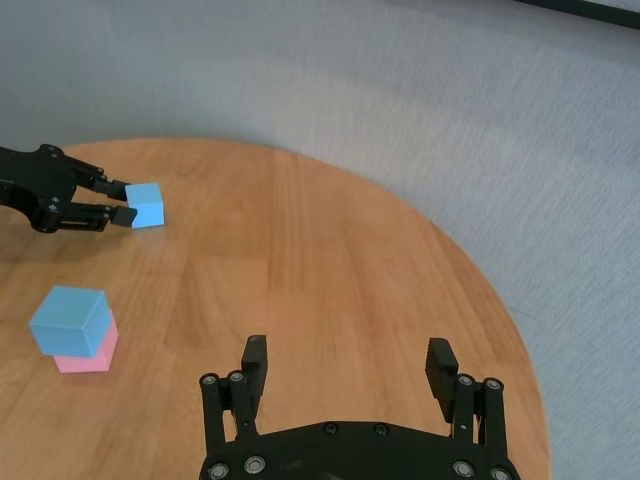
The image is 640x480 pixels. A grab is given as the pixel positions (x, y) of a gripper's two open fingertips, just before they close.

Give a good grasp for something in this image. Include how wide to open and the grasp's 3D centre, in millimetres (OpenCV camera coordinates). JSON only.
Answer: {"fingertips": [[19, 334], [136, 346]], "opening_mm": 72, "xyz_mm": [-154, 63, 249]}

